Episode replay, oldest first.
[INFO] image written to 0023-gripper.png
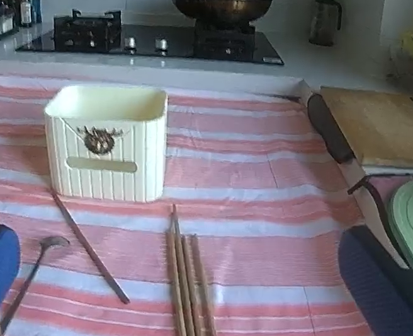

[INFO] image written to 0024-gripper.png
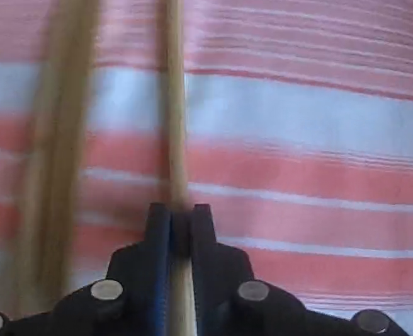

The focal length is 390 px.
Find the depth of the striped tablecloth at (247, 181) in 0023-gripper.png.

59.8 centimeters

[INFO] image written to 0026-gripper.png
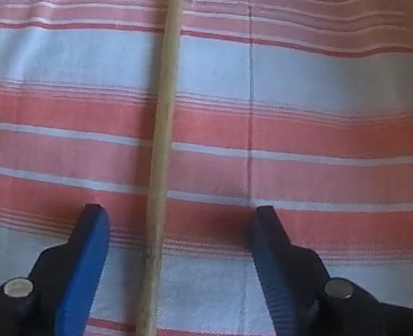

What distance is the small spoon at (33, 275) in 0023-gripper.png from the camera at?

39.3 centimeters

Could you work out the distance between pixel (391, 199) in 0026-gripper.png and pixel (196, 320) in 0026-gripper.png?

8.0 centimeters

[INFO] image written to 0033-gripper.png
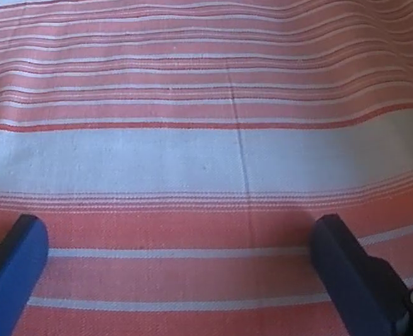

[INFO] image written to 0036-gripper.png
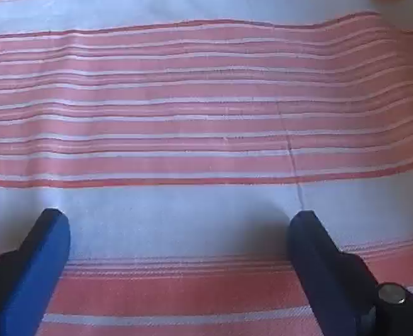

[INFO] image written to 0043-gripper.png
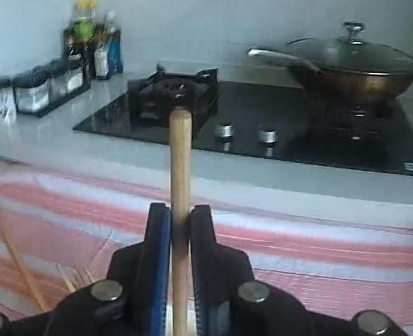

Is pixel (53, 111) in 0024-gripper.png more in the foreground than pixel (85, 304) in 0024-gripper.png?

no

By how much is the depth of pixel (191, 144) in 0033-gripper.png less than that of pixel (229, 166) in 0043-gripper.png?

56.0 centimeters

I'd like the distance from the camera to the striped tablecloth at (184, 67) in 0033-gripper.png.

15.3 centimeters

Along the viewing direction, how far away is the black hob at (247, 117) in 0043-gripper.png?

88.6 centimeters

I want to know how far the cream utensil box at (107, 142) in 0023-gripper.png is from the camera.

48.4 centimeters

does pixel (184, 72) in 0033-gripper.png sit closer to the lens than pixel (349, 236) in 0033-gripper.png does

no

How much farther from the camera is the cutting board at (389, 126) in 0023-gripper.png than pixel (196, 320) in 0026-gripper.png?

51.3 centimeters

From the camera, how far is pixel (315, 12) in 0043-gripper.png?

100.7 centimeters

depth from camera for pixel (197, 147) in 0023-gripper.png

68.6 centimeters

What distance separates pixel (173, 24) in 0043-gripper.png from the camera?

114.1 centimeters

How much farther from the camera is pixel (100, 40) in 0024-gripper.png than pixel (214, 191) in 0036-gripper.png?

2.6 centimeters

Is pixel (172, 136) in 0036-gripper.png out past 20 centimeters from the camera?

no

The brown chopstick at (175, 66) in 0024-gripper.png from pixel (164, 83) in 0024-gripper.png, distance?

0.9 centimeters

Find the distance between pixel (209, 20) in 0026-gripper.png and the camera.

15.0 centimeters

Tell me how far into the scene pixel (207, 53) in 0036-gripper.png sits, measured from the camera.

16.4 centimeters

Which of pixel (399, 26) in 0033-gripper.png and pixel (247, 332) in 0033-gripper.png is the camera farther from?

pixel (399, 26) in 0033-gripper.png

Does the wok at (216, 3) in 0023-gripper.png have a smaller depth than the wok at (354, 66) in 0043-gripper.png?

no

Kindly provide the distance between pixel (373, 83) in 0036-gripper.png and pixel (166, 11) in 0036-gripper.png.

10.4 centimeters

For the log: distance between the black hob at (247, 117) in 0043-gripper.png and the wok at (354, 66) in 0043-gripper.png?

28.1 centimeters

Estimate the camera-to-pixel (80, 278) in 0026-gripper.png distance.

8.7 centimeters

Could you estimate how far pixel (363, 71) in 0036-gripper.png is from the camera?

16.1 centimeters

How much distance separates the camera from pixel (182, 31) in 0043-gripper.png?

114.4 centimeters

